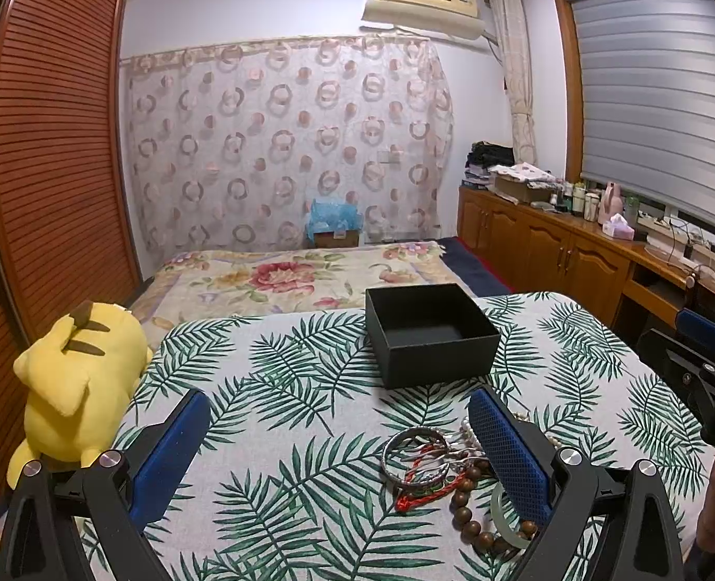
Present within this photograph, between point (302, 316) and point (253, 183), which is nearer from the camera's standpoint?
point (302, 316)

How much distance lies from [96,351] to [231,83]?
192.7 cm

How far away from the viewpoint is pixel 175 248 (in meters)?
2.020

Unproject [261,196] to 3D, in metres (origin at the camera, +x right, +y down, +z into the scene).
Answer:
(-0.641, -0.637, 2.033)

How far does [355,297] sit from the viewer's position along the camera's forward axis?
1129mm

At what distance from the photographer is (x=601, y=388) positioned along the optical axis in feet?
0.983

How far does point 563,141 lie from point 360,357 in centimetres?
210.9

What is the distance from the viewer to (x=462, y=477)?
0.728ft

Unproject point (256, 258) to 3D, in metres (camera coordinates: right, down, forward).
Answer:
(-0.468, -0.150, 1.441)

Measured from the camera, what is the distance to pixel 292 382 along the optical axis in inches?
13.22

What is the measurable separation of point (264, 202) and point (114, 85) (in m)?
1.319

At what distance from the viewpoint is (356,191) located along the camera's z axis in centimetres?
217.4

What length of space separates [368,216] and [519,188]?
106.6 centimetres

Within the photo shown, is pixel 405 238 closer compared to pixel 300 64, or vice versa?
pixel 300 64

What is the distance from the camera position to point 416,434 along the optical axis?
268mm

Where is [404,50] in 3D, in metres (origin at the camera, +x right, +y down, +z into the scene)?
(0.356, -1.685, 1.772)

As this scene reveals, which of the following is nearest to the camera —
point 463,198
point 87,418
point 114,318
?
point 87,418

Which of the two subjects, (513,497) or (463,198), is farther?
(463,198)

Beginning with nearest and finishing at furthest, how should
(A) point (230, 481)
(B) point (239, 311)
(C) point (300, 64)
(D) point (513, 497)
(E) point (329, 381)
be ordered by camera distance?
(D) point (513, 497), (A) point (230, 481), (E) point (329, 381), (B) point (239, 311), (C) point (300, 64)

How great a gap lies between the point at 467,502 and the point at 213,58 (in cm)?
240.6

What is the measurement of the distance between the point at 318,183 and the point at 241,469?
6.818 ft

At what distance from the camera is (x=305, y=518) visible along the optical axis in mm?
193

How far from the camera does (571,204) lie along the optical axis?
157.1 centimetres
